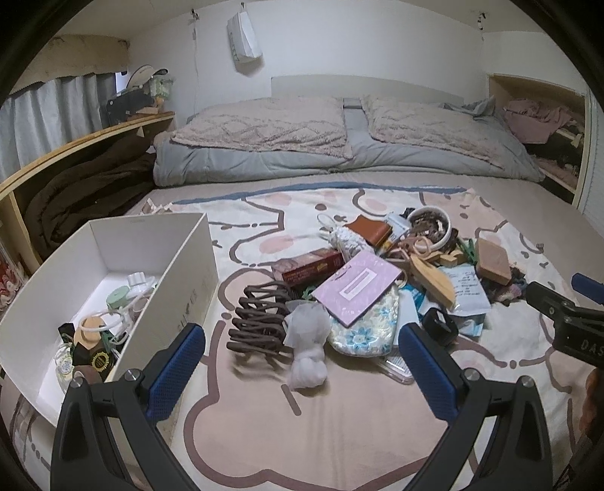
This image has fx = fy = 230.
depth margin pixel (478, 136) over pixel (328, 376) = 511 millimeters
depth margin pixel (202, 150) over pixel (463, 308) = 490 millimeters
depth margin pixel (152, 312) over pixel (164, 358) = 86 millimeters
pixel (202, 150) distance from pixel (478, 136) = 1199 millimeters
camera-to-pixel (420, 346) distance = 85 millimeters
